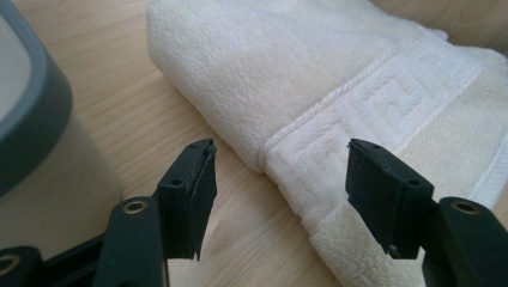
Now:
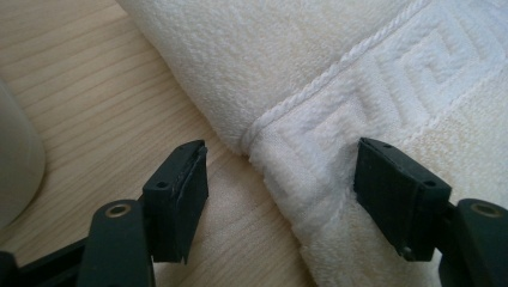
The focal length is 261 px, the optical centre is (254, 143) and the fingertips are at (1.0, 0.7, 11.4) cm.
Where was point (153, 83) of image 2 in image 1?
[189, 128]
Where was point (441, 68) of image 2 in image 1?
[402, 105]
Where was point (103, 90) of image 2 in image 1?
[153, 136]
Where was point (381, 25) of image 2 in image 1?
[348, 79]
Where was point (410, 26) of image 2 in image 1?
[372, 78]
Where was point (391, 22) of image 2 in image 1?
[356, 76]
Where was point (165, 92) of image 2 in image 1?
[198, 135]
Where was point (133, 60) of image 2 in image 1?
[173, 112]
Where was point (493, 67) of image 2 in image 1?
[440, 104]
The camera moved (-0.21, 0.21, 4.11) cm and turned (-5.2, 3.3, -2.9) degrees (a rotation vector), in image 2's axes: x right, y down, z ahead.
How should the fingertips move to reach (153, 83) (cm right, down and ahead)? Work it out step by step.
Same point in image 1: (189, 128)
Lens distortion: small
With the camera's turn undone = (189, 128) rotated by (5.2, -3.3, 2.9) degrees = (174, 100)
Parallax in x = 174 - 153 = 21 px
Pixels from centre = 174 - 254 = -80 px
Depth = (focal length · move right - pixels from centre · move ahead) / parallax = (261 · (-0.21) - (-80) · 4.11) / 21 = (-54.81 - (-328.8)) / 21 = 273.99 / 21 = 13.0 cm
Right of the camera = (x - centre x) · depth / focal length = (153 - 254) · 13.0 / 261 = -5.0 cm
Down from the camera = (y - centre y) · depth / focal length = (83 - 143) · 13.0 / 261 = -3.0 cm
Offset = (right, down, depth) - fingertips = (-5.0, -3.0, 13.0) - (1.0, 0.7, 11.4) = (-6.0, -3.7, 1.6) cm
Is that point where the fingertips would close? no
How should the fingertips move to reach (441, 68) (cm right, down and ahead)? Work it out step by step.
Same point in image 1: (402, 105)
Lens distortion: small
With the camera's turn undone = (402, 105) rotated by (5.2, -3.3, 2.9) degrees = (387, 89)
Parallax in x = 387 - 441 = -54 px
Pixels from centre = 387 - 254 = 133 px
Depth = (focal length · move right - pixels from centre · move ahead) / parallax = (261 · (-0.21) - 133 · 4.11) / (-54) = (-54.81 - 546.63) / (-54) = -601.44 / (-54) = 11.1 cm
Right of the camera = (x - centre x) · depth / focal length = (441 - 254) · 11.1 / 261 = 8.0 cm
Down from the camera = (y - centre y) · depth / focal length = (68 - 143) · 11.1 / 261 = -3.2 cm
Offset = (right, down, depth) - fingertips = (8.0, -3.2, 11.1) - (1.0, 0.7, 11.4) = (7.0, -3.9, -0.3) cm
Is that point where the fingertips would close? no
